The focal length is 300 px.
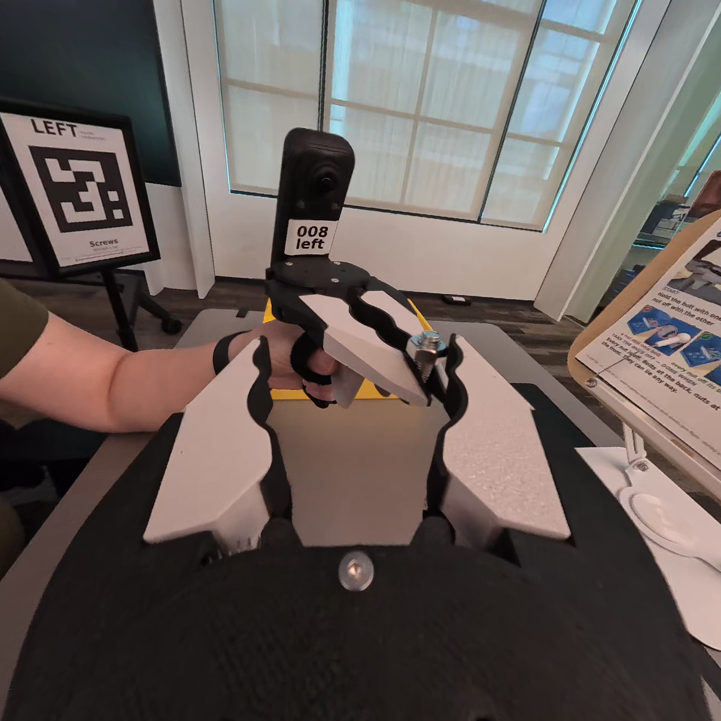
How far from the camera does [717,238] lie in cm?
31.1

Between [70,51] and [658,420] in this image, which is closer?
[658,420]

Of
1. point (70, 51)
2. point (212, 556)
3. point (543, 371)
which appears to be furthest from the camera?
point (70, 51)

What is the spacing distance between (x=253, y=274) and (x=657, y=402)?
2.937m

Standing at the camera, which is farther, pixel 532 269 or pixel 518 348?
pixel 532 269

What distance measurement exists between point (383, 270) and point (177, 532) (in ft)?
10.080

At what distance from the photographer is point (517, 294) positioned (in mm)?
3312

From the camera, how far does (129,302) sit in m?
1.374

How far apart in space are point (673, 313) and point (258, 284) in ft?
9.610

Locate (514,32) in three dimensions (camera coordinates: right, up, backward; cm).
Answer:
(113.7, 242.5, -223.6)

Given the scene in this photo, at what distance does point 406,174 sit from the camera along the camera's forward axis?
2626 mm

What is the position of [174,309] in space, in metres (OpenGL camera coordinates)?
(-1.373, 0.378, -2.232)

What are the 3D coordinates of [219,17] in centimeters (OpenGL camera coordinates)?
(-93.5, 227.6, -200.5)

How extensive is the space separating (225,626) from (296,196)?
21.3 centimetres

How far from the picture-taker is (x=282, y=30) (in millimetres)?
2072

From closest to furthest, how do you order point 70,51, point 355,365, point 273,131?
1. point 355,365
2. point 70,51
3. point 273,131

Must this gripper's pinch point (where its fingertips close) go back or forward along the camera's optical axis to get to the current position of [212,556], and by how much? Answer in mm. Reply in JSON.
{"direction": "back", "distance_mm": 91}

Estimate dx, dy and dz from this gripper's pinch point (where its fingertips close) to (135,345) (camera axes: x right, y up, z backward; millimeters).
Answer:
(-638, 29, -709)

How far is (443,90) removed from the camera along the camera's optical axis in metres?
2.361

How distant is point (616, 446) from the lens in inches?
19.02

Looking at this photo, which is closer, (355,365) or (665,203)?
(355,365)

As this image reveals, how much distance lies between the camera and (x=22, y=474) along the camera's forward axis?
583 mm

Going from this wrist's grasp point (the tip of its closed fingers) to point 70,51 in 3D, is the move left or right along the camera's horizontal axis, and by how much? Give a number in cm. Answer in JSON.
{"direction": "left", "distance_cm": 89.7}

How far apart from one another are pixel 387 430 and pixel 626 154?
3437 mm

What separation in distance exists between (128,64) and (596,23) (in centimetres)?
324.0

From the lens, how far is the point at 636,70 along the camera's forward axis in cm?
239.4

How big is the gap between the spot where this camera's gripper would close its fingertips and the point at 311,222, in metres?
0.112
